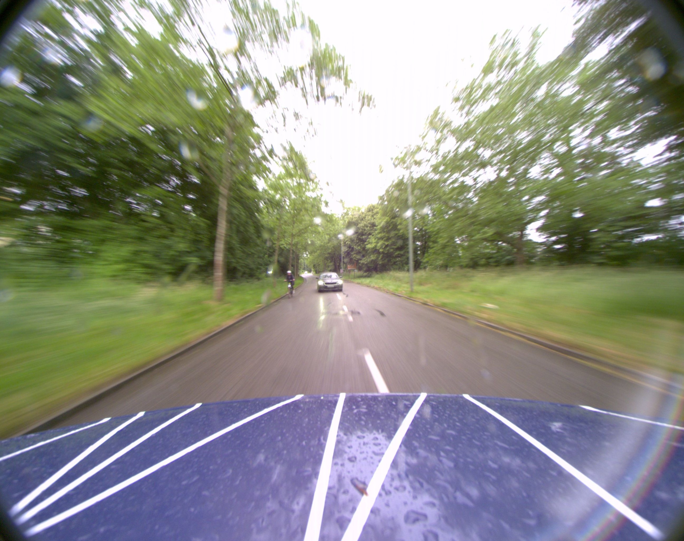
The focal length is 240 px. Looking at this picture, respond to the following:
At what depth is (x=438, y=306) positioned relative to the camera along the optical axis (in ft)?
31.7

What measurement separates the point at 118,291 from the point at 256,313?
4.59m

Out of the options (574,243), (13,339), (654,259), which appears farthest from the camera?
(574,243)

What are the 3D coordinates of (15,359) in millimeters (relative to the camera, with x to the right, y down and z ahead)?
(-5789, 1515, 4244)

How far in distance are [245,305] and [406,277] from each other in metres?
14.7

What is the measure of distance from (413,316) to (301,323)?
13.1 feet

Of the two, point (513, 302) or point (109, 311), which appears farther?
point (513, 302)

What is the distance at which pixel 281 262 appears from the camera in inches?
1650

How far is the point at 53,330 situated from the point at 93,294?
3435 mm

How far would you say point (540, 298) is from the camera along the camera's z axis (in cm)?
855

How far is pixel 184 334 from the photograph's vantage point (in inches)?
240

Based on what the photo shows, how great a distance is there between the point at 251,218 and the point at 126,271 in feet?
38.0

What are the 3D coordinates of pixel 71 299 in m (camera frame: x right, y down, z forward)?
(-8.14, 0.79, 7.18)

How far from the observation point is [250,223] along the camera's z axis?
24582 millimetres

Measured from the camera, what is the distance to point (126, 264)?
11.3 meters

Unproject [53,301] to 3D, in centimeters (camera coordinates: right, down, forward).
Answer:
(-824, 79, 682)

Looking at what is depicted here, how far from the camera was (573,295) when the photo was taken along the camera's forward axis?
8.10 m

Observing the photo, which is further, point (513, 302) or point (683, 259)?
point (683, 259)

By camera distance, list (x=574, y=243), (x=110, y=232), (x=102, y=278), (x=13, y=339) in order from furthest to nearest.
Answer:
(x=574, y=243) → (x=110, y=232) → (x=102, y=278) → (x=13, y=339)

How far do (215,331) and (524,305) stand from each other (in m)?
10.3

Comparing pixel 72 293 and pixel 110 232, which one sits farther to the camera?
pixel 110 232

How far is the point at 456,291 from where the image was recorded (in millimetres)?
13736

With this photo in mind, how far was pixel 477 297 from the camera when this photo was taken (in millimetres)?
11534
